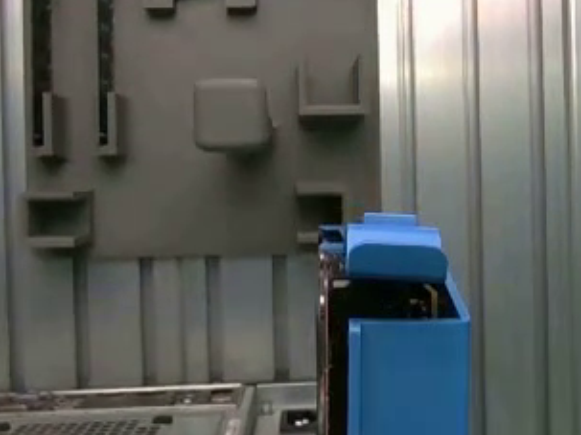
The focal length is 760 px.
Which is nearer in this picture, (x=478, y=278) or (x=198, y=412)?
(x=198, y=412)

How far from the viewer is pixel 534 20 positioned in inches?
17.92

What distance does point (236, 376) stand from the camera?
462 mm

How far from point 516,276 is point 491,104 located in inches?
4.19

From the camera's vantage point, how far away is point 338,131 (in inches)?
17.77

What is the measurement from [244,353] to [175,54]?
0.183m

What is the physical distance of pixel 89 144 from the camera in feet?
1.475

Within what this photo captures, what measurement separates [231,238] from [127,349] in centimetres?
9.2

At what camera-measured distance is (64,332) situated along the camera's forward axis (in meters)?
0.464

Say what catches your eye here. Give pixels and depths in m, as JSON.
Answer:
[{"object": "disk", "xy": [401, 345], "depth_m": 0.119}]

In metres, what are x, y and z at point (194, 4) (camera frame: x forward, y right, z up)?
(0.446, -0.056, 0.125)

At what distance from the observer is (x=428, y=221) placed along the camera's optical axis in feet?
1.499

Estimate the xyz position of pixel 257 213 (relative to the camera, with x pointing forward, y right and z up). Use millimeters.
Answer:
(453, -19, 2)

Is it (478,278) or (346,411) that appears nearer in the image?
(346,411)

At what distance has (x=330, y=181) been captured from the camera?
1.481ft

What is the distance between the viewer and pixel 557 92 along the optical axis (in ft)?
1.487

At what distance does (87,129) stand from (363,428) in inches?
14.31

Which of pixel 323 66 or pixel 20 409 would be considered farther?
pixel 323 66
